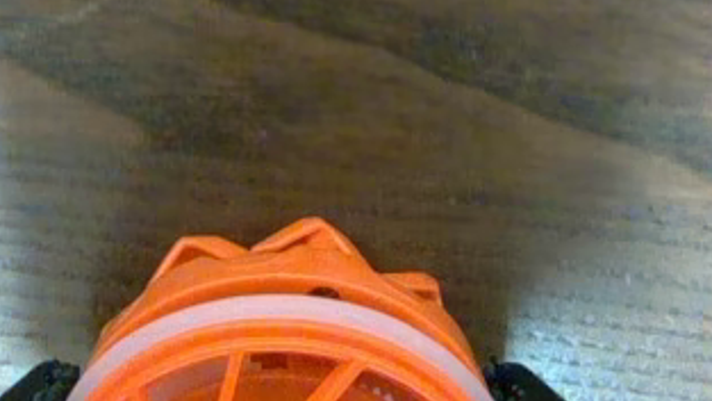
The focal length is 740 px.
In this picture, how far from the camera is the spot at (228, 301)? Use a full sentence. Measured from the camera, the spot at (228, 301) is 75 millimetres away.
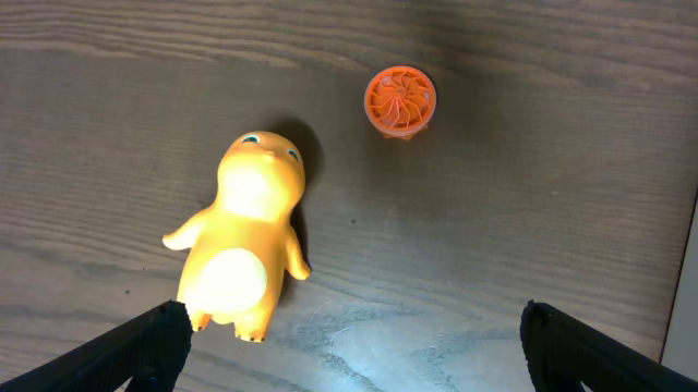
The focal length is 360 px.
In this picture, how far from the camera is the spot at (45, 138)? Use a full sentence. Measured from the camera, the spot at (45, 138) is 326 millimetres away.
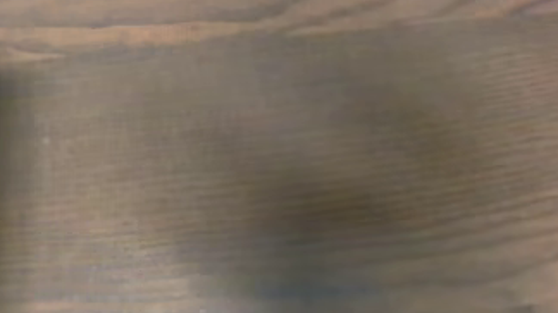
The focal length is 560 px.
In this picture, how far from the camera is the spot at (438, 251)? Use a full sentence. Measured from the camera, the spot at (438, 251) is 298 millimetres away.
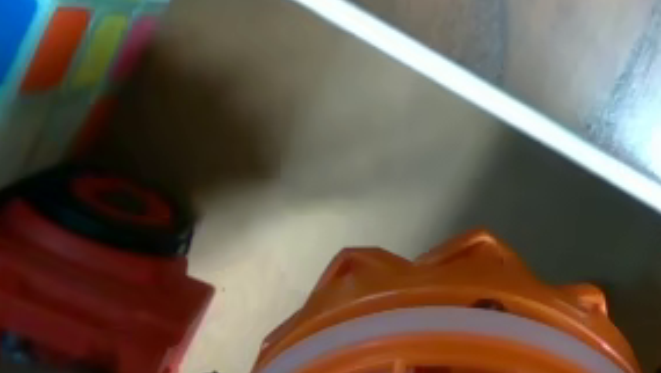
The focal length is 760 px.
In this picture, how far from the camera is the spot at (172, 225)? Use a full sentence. Measured from the camera, the spot at (172, 225) is 159 millimetres away.
